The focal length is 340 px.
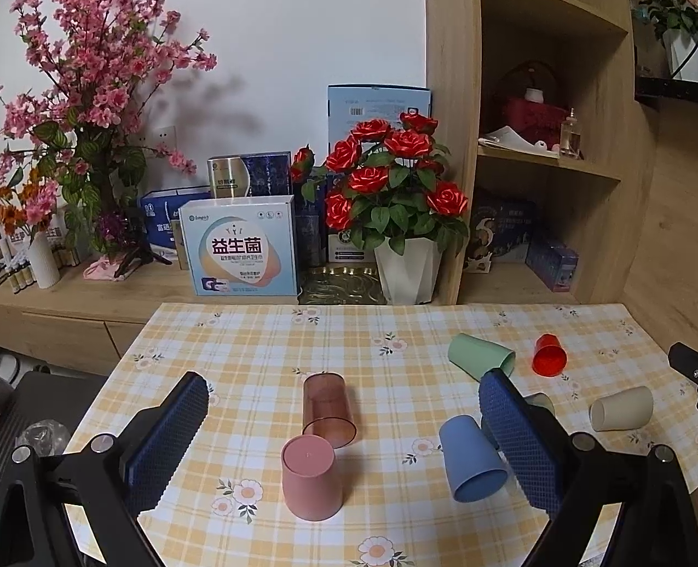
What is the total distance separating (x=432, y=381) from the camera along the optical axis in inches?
20.95

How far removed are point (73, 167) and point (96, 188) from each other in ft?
0.40

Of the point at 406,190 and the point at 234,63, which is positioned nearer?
the point at 406,190

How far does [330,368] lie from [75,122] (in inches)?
36.53

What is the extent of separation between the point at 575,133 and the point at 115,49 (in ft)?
4.07

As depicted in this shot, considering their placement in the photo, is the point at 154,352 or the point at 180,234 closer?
the point at 154,352

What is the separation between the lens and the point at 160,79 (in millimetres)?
665

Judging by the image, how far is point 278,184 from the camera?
0.79 metres

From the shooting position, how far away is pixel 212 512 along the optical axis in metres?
0.32

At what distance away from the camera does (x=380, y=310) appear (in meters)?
0.72

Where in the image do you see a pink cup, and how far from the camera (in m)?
(310, 476), 0.279 m

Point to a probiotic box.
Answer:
(238, 249)

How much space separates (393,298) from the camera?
30.61 inches

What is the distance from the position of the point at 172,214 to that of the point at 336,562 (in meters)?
0.96

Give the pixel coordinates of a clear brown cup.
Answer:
(329, 409)

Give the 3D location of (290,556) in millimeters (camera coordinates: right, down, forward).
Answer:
(-61, 301, 277)

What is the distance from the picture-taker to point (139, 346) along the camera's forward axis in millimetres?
579

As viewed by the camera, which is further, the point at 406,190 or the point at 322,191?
the point at 322,191

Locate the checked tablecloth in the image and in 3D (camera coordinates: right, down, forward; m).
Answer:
(388,542), at (0.046, 0.292, 0.296)

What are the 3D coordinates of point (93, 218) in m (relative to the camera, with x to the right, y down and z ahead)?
(-0.814, -0.203, 0.837)

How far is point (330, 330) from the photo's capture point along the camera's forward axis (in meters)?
0.66
